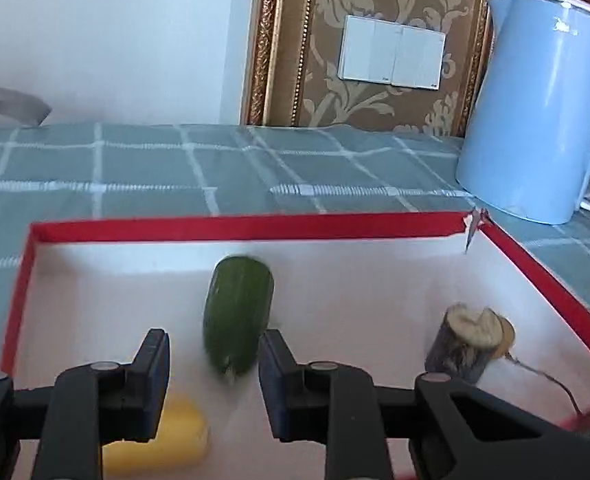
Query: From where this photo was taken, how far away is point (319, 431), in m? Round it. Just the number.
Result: 0.10
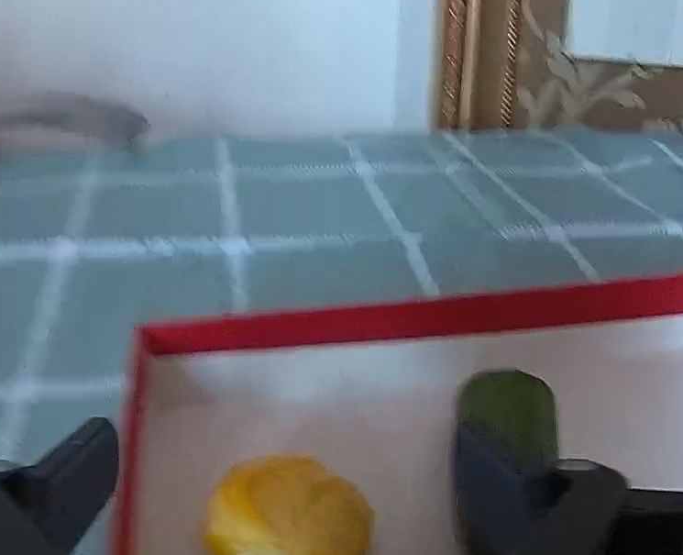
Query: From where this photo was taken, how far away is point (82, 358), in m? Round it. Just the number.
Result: 0.26
